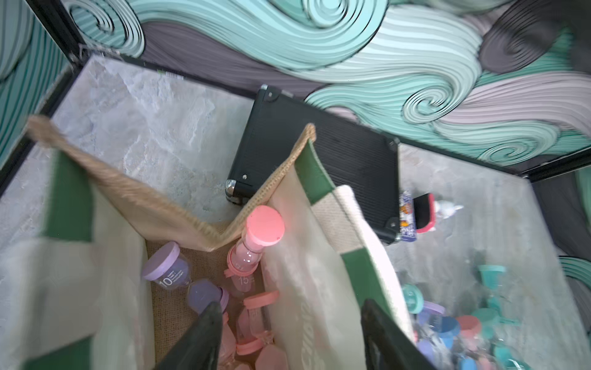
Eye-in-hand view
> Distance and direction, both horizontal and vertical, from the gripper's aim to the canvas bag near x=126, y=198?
left by 3.6 inches; up by 1.2 inches
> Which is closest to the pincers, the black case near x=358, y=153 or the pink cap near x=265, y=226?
the pink cap
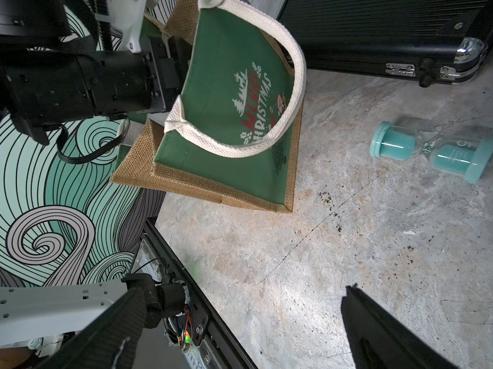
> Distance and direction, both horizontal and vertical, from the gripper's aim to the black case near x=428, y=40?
right by 8.0 inches; up by 4.6 inches
